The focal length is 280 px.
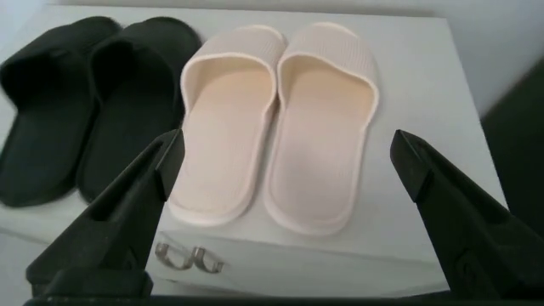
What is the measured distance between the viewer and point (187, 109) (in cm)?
30.9

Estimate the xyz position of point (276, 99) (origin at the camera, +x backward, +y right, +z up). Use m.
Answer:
(-0.320, 0.006, 0.059)

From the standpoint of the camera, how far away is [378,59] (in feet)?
1.221

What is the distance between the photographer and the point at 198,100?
1.047 feet

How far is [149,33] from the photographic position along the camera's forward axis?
0.330m

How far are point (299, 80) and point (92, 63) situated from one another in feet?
0.757

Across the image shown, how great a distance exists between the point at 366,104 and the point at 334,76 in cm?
5.1

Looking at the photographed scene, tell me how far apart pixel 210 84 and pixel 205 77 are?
0.010 m

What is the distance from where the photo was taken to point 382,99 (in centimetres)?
33.7

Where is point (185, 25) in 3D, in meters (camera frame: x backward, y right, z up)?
(-0.397, -0.122, 0.181)

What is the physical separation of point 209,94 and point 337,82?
0.150 m

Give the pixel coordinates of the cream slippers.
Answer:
(316, 140)

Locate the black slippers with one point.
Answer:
(81,101)

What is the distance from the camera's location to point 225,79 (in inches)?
12.96

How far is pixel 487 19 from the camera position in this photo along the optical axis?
41.2cm

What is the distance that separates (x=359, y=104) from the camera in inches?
12.47
